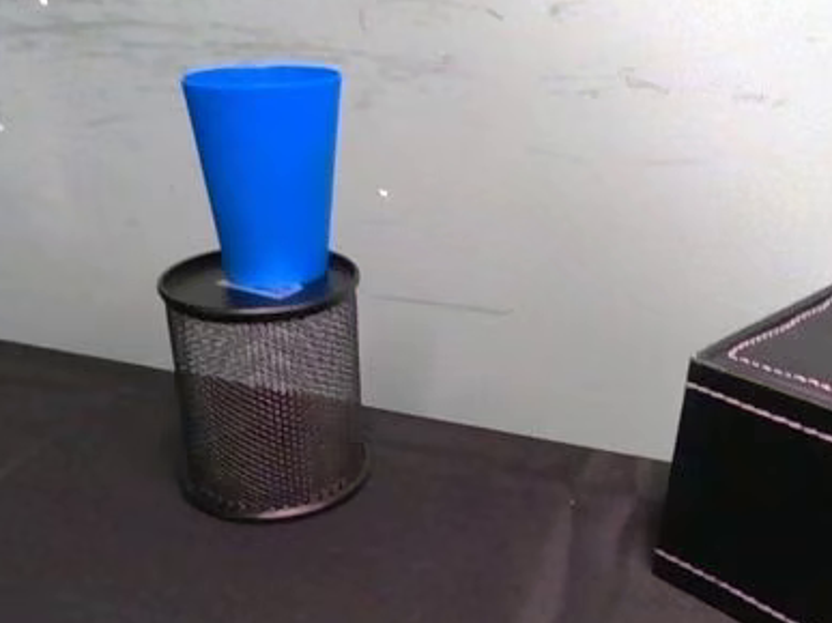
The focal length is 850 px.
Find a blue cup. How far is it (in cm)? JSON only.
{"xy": [261, 119], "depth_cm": 31.1}
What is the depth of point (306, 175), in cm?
32.9
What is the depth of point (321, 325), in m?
0.334
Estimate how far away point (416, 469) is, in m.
0.402
